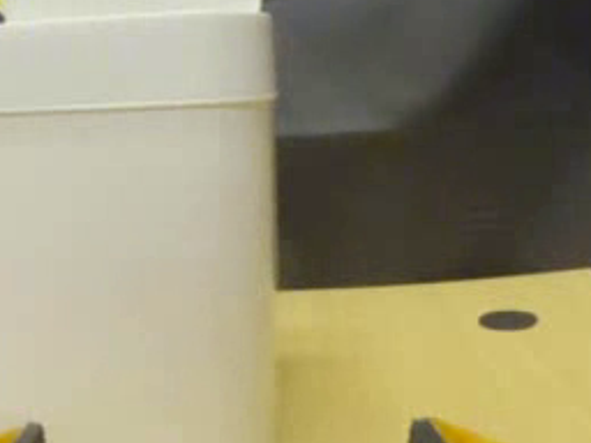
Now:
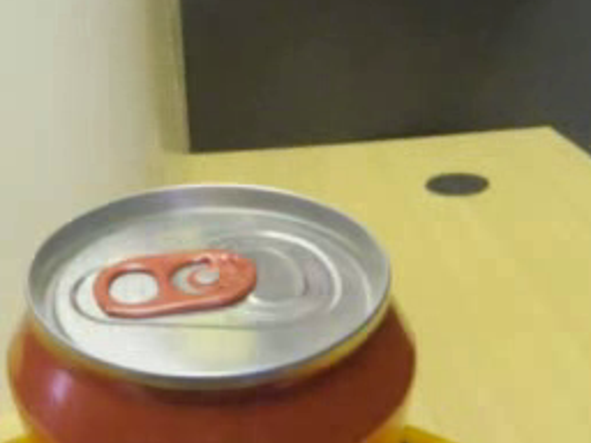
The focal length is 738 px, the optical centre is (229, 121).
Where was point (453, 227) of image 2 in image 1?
[506, 357]
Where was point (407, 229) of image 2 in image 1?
[462, 359]
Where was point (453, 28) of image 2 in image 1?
[506, 176]
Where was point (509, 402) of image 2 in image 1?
out of view
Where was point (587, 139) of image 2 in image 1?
out of view
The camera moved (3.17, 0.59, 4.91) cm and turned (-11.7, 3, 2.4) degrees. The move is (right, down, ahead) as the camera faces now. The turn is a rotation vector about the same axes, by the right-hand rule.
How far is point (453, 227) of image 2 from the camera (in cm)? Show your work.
In image 1: (506, 357)
Lens distortion: too large to triangulate
Estimated depth: about 53.6 cm
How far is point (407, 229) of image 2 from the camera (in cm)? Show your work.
In image 1: (462, 359)
Lens distortion: too large to triangulate
Estimated depth: about 54.0 cm
